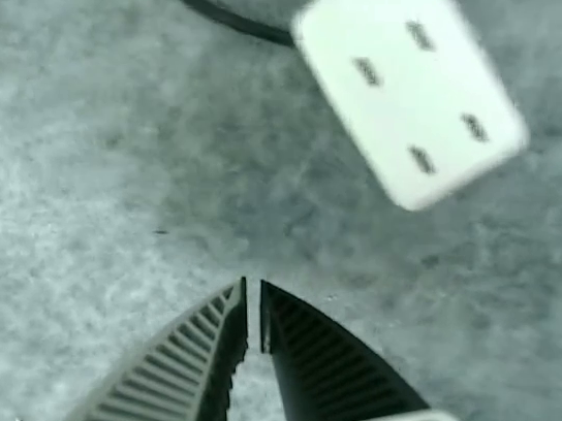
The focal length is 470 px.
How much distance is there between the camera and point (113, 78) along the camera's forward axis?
120 mm

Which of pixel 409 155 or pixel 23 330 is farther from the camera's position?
pixel 23 330

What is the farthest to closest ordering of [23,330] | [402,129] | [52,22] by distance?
[23,330]
[52,22]
[402,129]

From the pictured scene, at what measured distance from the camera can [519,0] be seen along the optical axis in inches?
4.21

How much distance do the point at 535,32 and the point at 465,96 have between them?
3.3 cm

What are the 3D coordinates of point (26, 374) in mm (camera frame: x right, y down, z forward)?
(-79, 51, 147)

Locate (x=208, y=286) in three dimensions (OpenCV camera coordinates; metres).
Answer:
(-0.021, 0.022, 0.133)

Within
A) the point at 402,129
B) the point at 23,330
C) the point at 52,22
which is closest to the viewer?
the point at 402,129

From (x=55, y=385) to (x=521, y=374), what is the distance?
5.53 inches

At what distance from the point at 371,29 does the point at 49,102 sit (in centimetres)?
8.3

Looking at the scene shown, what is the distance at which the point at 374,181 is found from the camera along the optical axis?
121 mm

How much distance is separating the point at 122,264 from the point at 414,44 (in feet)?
0.31

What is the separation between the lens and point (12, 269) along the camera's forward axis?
0.451 feet

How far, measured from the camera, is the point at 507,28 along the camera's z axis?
4.28 inches

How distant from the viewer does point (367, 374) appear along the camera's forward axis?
0.09m

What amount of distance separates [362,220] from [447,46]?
0.05 meters

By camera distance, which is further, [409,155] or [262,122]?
[262,122]

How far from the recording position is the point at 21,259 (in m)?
0.14

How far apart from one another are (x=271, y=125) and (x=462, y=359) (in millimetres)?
86

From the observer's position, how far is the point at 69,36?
0.387ft

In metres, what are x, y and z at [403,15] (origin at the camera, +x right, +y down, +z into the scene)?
(0.024, -0.038, 0.092)

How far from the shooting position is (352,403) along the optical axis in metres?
0.08

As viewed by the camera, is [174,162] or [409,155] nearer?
[409,155]
